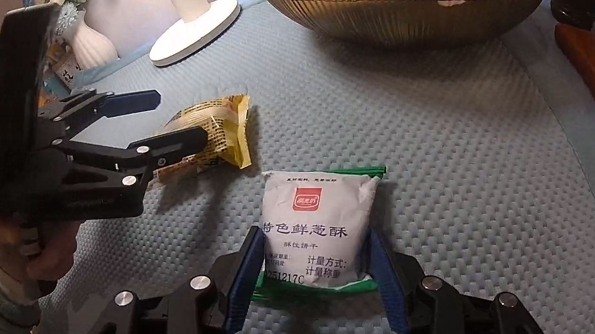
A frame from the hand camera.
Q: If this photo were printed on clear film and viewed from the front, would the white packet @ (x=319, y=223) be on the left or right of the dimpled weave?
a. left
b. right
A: a.
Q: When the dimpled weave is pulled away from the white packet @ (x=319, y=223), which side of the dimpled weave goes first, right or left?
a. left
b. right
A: b.
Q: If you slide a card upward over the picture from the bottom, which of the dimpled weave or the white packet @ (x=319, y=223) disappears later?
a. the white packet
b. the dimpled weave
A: b.
